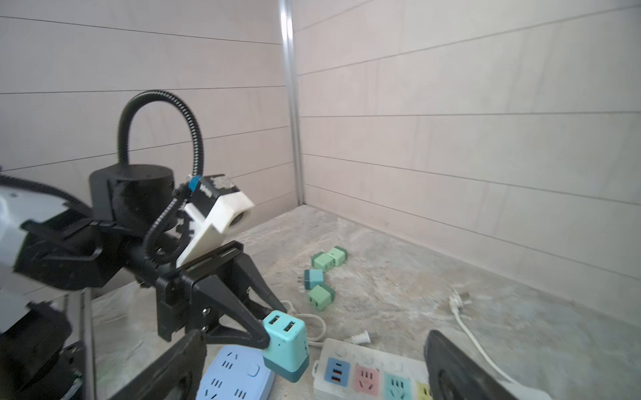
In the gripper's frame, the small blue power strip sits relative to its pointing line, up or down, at 266 mm down.
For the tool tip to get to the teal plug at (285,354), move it 22 mm left, 96 mm down and 56 mm forward.
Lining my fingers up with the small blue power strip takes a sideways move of 108 mm left.
